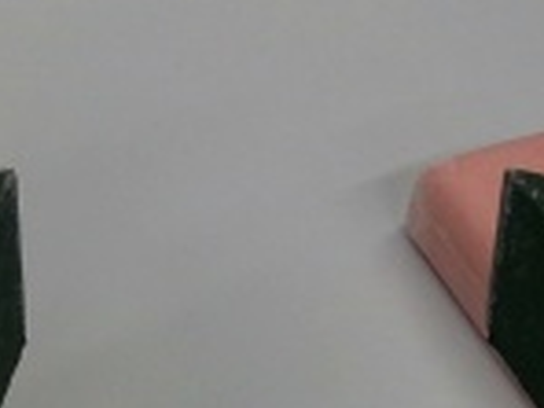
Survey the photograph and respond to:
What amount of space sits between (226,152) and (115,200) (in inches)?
1.58

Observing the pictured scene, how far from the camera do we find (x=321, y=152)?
10.19 inches

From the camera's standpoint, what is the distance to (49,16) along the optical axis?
0.28 meters

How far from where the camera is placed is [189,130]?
254 mm

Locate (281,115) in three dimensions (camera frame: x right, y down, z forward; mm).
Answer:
(2, -29, 266)

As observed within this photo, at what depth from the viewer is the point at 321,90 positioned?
0.28 meters

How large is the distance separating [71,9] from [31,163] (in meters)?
0.08

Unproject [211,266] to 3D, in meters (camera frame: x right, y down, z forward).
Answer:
(-0.018, 0.017, 0.223)

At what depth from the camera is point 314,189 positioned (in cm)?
24.8

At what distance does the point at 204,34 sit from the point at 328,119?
57 millimetres

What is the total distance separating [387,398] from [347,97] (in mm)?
111

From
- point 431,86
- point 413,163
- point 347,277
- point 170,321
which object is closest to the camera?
point 170,321

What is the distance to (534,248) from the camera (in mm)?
96

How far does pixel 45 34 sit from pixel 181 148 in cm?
7.0

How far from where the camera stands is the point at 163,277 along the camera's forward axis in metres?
0.22

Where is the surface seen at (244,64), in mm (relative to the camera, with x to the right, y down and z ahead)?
(-10, -49, 279)

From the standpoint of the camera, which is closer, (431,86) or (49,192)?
(49,192)

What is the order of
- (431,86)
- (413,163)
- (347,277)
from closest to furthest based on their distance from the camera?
1. (347,277)
2. (413,163)
3. (431,86)

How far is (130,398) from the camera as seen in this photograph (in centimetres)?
19.3

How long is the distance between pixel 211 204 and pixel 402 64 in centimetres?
10.0

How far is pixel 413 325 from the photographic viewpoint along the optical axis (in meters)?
0.22

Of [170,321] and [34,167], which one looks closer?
[170,321]
